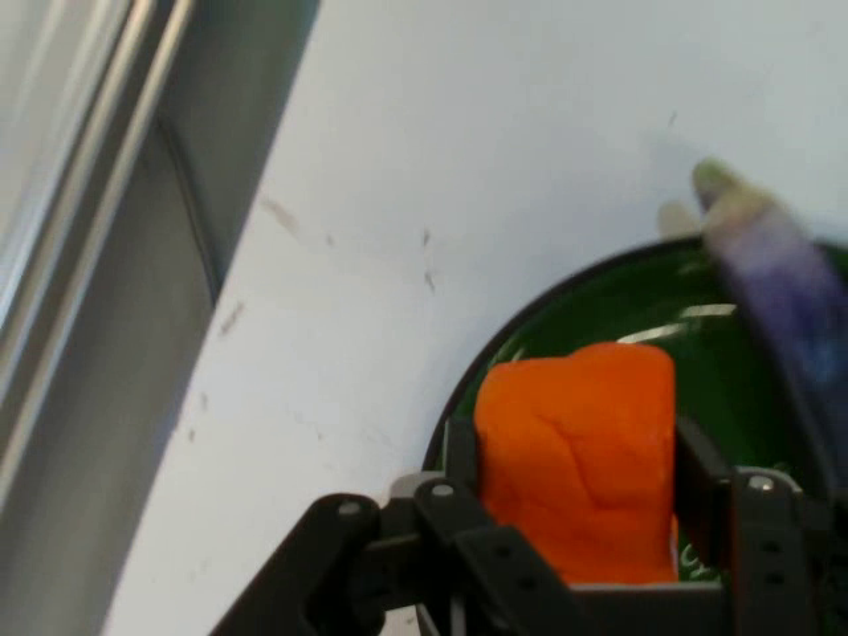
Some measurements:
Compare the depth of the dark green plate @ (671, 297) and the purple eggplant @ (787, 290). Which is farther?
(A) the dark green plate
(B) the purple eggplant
A
